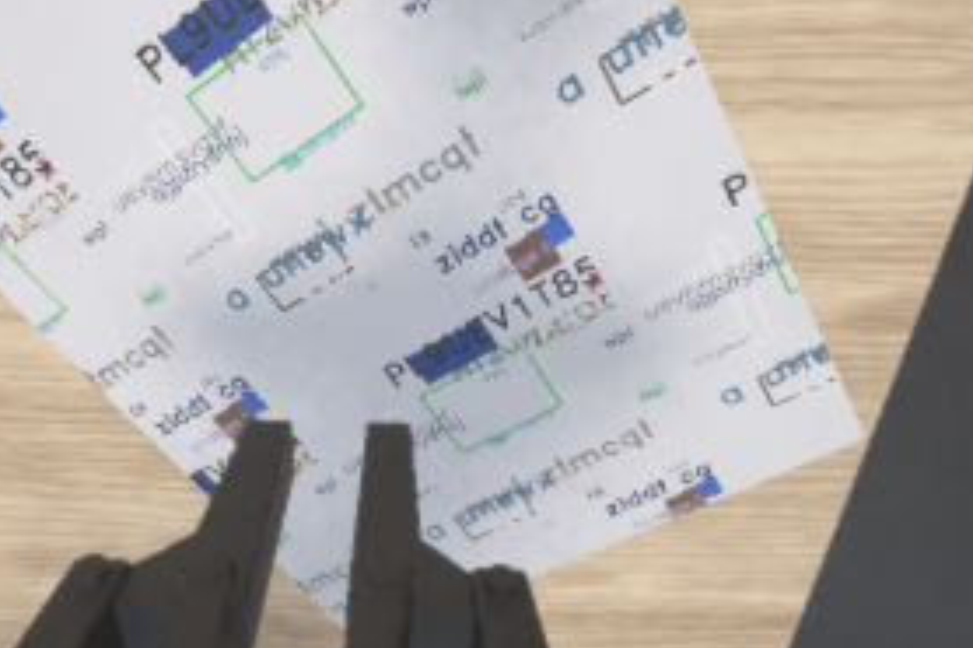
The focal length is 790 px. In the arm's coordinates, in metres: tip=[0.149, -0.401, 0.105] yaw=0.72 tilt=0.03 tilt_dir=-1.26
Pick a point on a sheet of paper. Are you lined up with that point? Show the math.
Sheet of paper: pixel (313, 113)
Spot straight below the gripper: (373, 221)
Gap right in the image ≈ -0.016 m
Gap up in the image ≈ 0.030 m
Image right, in the arm's axes = (cos(yaw), sin(yaw)) = (cos(0.72), sin(0.72)) = (0.752, 0.659)
Image up, in the arm's axes = (-sin(yaw), cos(yaw)) = (-0.659, 0.752)
Move = gap right · image right + gap up · image up = -0.016 · (0.752, 0.659) + 0.030 · (-0.659, 0.752) = (-0.032, 0.012) m
Goal = tip + move = (0.149, -0.401) + (-0.032, 0.012) = (0.117, -0.389) m
Length of the move = √((-0.032)² + 0.012²) = 0.034 m
Lined up (within 0.02 m)? 0.034 ≥ 0.02, so no
